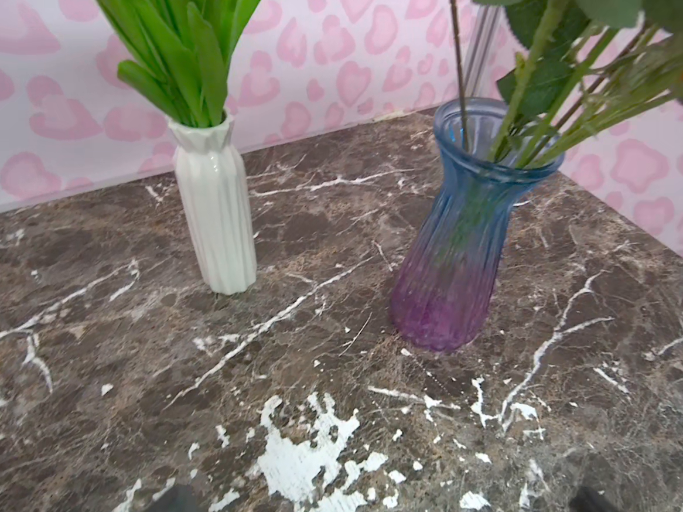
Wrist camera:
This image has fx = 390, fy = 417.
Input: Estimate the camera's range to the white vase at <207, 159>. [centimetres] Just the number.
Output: 33.0
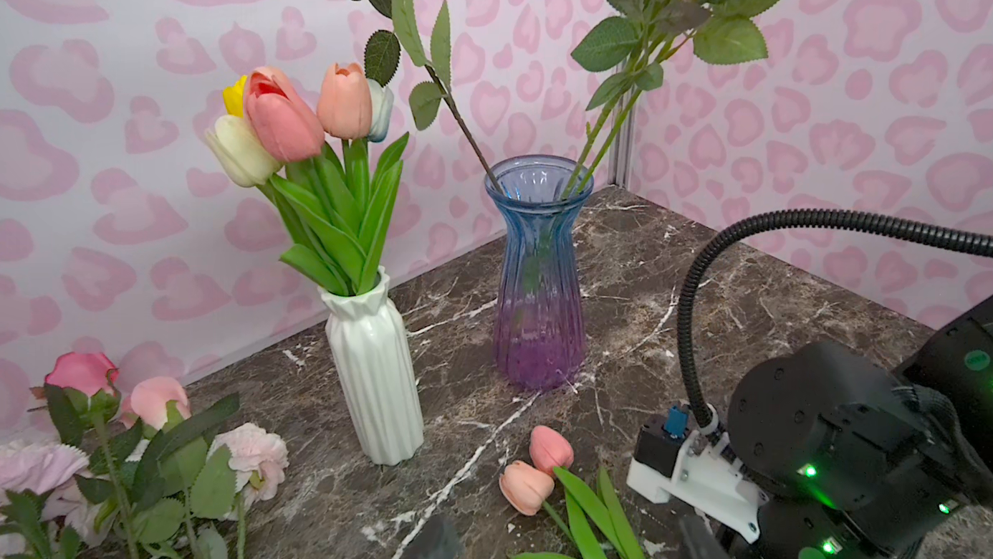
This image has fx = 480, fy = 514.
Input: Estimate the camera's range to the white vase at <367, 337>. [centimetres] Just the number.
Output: 37.6
